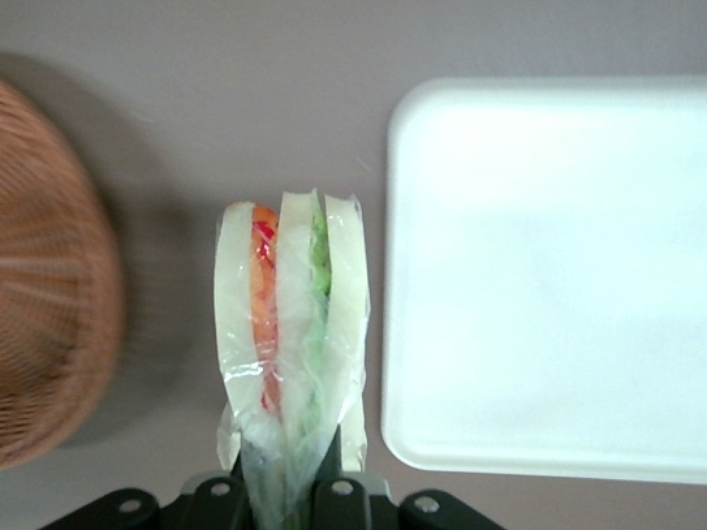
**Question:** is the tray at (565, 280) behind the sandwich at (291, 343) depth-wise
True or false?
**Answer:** True

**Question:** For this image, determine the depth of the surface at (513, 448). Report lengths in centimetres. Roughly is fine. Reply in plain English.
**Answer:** Relative to the camera, the surface at (513, 448) sits at a depth of 37 centimetres.

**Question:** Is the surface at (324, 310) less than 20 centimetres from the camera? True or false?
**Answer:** True

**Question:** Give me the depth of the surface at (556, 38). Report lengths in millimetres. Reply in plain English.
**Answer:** Seen from the camera, the surface at (556, 38) lies at a depth of 311 millimetres.

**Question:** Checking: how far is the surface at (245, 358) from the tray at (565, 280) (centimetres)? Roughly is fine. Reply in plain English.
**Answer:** The vector from the surface at (245, 358) to the tray at (565, 280) has a length of 27 centimetres.

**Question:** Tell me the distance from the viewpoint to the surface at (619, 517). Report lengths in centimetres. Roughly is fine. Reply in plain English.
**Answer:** The z-distance from the camera to the surface at (619, 517) is 39 centimetres.

